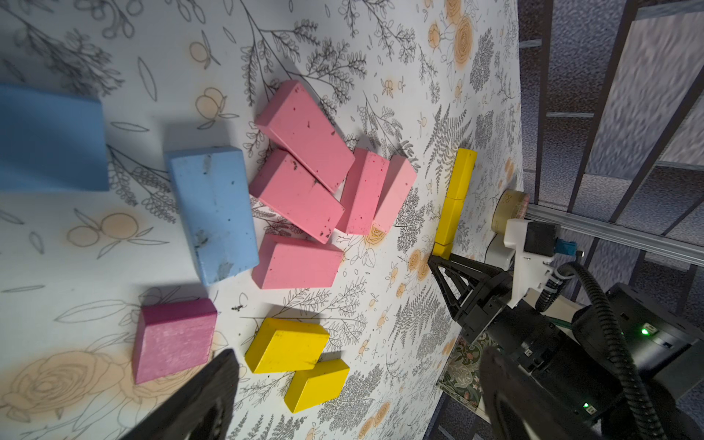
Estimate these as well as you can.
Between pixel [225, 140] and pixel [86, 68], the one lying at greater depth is pixel [225, 140].
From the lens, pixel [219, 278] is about 12.6 cm away.
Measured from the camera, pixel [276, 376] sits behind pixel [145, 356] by 8.8 cm.
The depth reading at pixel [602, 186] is 57.6 cm.
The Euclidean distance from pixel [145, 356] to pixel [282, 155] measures 10.8 cm.
